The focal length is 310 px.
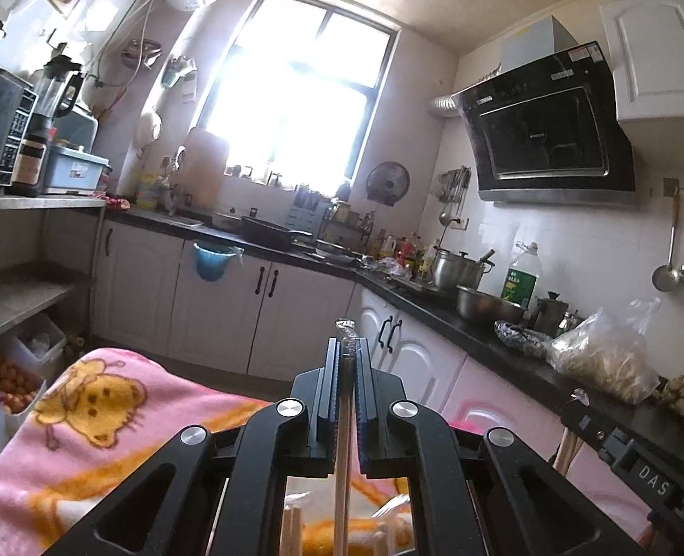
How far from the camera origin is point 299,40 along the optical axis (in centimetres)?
175.2

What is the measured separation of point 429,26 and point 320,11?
2.840 feet

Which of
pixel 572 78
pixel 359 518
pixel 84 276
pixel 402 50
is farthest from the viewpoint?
pixel 402 50

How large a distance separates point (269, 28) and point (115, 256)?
187.3cm

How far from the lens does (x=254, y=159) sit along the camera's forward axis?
1.83 metres

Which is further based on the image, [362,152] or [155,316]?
[362,152]

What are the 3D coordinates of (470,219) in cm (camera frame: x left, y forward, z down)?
(-73.3, 163.4, -33.5)

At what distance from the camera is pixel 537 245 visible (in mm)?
1062

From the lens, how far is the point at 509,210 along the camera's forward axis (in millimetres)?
1360

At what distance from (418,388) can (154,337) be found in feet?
3.88

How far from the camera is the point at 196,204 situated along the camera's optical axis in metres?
1.66

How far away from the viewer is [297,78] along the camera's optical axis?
1.80m

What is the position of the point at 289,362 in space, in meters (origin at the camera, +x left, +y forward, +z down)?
(0.263, 1.486, 0.422)

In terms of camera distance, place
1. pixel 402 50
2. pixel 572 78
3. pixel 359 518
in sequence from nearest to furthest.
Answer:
pixel 359 518, pixel 572 78, pixel 402 50

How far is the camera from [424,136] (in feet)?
6.65

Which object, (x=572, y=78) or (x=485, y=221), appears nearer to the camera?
(x=572, y=78)

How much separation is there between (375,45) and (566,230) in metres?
1.98

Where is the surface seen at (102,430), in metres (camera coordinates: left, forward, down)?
(0.310, 0.274, 0.197)

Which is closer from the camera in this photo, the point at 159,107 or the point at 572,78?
the point at 572,78

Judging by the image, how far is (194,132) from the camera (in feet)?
5.19

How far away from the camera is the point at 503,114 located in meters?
1.11

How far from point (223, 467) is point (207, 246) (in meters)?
1.32

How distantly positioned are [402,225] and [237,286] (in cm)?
120.9
